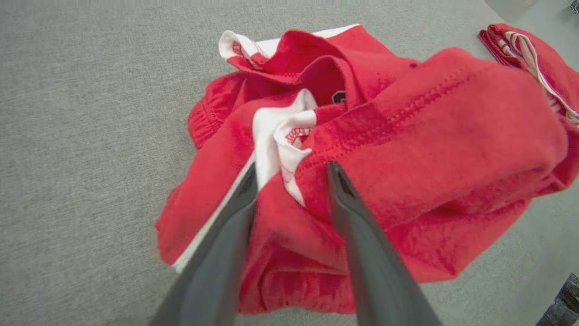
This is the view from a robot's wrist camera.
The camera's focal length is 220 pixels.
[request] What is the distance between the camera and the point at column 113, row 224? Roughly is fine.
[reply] 12 centimetres
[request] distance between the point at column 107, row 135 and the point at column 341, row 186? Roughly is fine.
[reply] 15 centimetres
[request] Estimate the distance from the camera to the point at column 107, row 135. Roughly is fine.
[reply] 14 centimetres
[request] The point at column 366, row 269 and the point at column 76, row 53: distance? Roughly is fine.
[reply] 23 centimetres
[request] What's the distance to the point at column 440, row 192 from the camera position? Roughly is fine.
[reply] 9 centimetres
